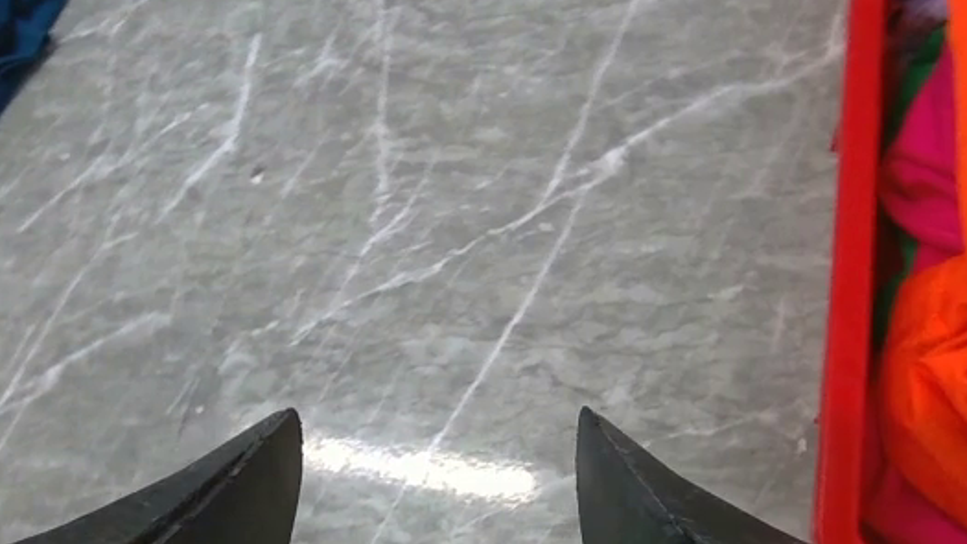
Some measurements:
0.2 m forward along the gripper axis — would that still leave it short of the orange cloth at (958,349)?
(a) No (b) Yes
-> (a)
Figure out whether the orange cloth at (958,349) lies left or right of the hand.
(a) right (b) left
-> (a)
